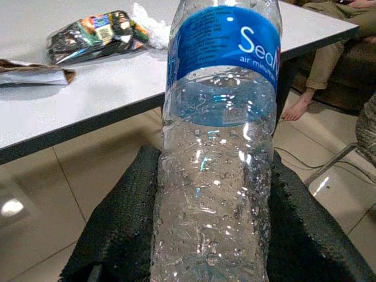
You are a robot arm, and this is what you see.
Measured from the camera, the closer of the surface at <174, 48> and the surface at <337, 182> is the surface at <174, 48>.
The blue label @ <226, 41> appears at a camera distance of eight centimetres.
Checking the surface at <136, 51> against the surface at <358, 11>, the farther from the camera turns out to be the surface at <358, 11>.
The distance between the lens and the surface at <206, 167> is seven centimetres.
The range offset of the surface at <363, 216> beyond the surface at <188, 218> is eighty-one centimetres.
